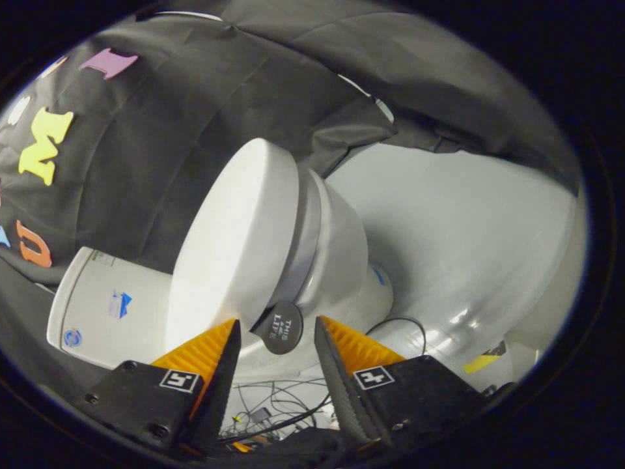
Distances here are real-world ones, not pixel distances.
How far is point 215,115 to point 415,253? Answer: 91.3 cm.
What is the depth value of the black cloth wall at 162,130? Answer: 57.4 cm.
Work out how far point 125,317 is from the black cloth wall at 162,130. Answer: 78.6 cm.
